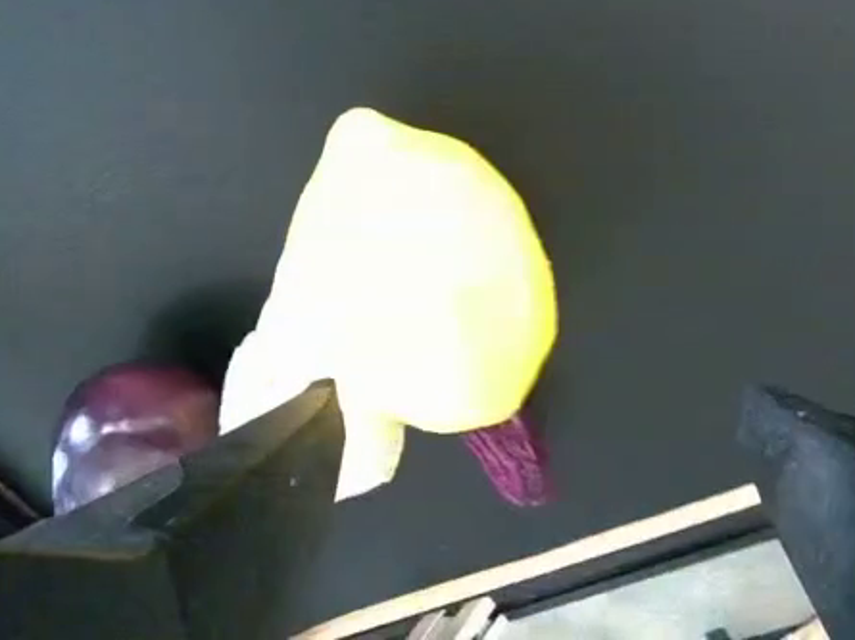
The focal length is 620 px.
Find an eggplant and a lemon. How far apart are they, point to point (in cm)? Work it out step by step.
Eggplant: at (129, 427), depth ~ 14.4 cm
Lemon: at (417, 304), depth ~ 11.7 cm
Offset across the image ~ 7.6 cm
Depth offset = 14.4 - 11.7 = 2.7 cm
Total distance = sqrt(offset across the image**2 + depth offset**2) = sqrt(7.6**2 + 2.7**2) = 8.1 cm
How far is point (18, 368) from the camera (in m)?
0.178
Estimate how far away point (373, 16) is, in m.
0.131
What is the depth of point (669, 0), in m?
0.132
